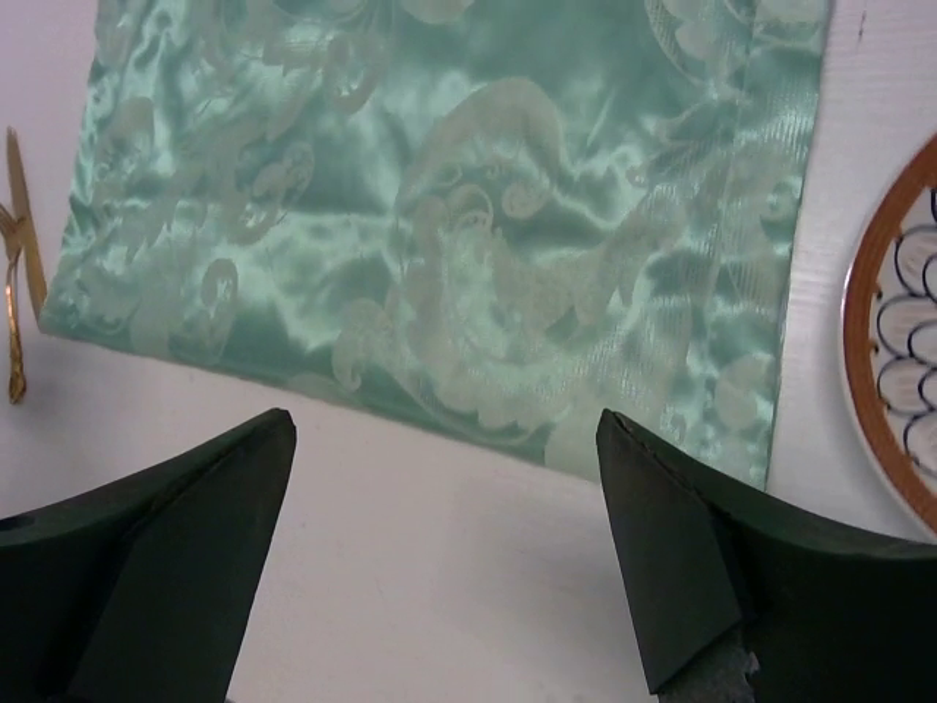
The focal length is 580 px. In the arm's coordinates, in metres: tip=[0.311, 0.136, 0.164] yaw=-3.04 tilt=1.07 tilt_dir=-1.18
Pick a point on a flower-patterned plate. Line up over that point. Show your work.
Flower-patterned plate: pixel (889, 303)
Where the gripper would land: (591, 425)
Offset right in the picture ~ 0.118 m
Offset up in the picture ~ 0.045 m
Picture right, in the arm's axes = (cos(yaw), sin(yaw)) = (cos(-3.04), sin(-3.04)) = (-0.995, -0.101)
Picture up, in the arm's axes = (-sin(yaw), cos(yaw)) = (0.101, -0.995)
Move = offset right * picture right + offset up * picture up = 0.118 * (-0.995, -0.101) + 0.045 * (0.101, -0.995) = (-0.113, -0.057) m
Goal = tip + move = (0.311, 0.136) + (-0.113, -0.057) = (0.198, 0.079) m
Distance to move = sqrt((-0.113)**2 + (-0.057)**2) = 0.127 m
Already lined up (within 0.02 m)? 0.127 >= 0.02, so no
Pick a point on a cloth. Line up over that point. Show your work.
Cloth: pixel (486, 223)
Where the gripper would land: (591, 425)
Offset right in the picture ~ -0.054 m
Offset up in the picture ~ 0.107 m
Picture right, in the arm's axes = (cos(yaw), sin(yaw)) = (cos(-3.04), sin(-3.04)) = (-0.995, -0.101)
Picture up, in the arm's axes = (-sin(yaw), cos(yaw)) = (0.101, -0.995)
Move = offset right * picture right + offset up * picture up = -0.054 * (-0.995, -0.101) + 0.107 * (0.101, -0.995) = (0.065, -0.101) m
Goal = tip + move = (0.311, 0.136) + (0.065, -0.101) = (0.376, 0.035) m
Distance to move = sqrt(0.065**2 + (-0.101)**2) = 0.120 m
Already lined up (within 0.02 m)? 0.120 >= 0.02, so no
